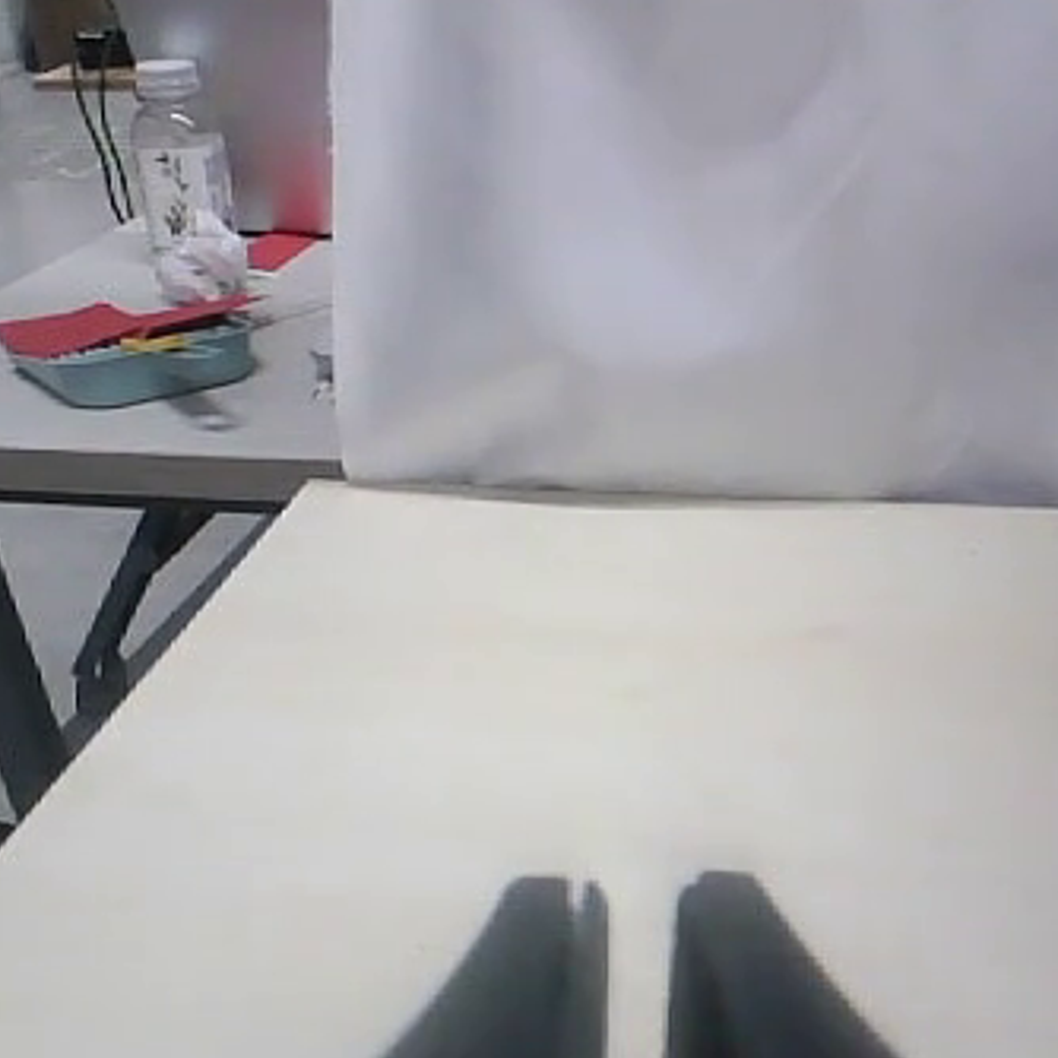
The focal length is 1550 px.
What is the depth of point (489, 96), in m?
0.619
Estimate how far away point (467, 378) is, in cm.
68.1
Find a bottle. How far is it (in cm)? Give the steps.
Position in the image: (178, 140)
Opposite edges: (162, 61), (192, 220)
Size in the image = sqrt((192 - 162)^2 + (220 - 61)^2) = 162 px
Physical size: about 11.2 cm
Depth = focal length * physical size / size in the image = 1550 * 11.2 / 162 = 107.2 cm
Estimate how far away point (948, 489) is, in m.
0.670
